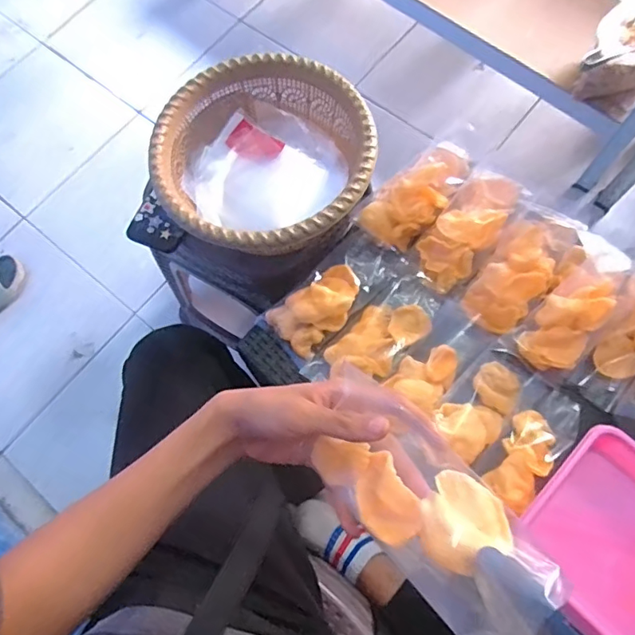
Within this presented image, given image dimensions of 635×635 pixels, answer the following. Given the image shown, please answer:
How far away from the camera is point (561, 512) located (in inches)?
22.94

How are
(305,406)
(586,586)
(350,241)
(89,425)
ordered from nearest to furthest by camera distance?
(305,406), (586,586), (350,241), (89,425)

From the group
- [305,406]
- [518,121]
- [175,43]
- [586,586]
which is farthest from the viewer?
[175,43]

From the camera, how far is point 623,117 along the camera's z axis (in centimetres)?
105.6

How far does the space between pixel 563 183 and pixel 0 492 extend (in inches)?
57.54

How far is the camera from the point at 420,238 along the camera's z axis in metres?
0.688

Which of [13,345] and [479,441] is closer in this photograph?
[479,441]

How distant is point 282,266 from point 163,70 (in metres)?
0.943

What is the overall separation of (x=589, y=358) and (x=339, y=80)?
469 mm

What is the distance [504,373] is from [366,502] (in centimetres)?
34.1

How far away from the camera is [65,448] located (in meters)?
1.115

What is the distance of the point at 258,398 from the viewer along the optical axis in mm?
385

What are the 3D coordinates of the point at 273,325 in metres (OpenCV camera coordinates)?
(-0.058, 0.011, 0.670)

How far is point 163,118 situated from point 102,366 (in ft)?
2.277

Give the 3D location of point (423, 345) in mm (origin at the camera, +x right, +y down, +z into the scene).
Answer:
(139, 37, 670)

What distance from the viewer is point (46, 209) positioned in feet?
4.130

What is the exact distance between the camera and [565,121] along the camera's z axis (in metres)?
1.258

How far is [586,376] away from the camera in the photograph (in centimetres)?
63.7

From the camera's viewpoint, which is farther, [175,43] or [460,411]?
[175,43]

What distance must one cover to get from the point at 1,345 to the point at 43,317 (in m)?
0.108

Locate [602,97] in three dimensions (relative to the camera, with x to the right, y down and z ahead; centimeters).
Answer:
(58.6, -45.1, 105.4)

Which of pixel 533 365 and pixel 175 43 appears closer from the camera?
pixel 533 365

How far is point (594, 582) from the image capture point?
1.837 feet
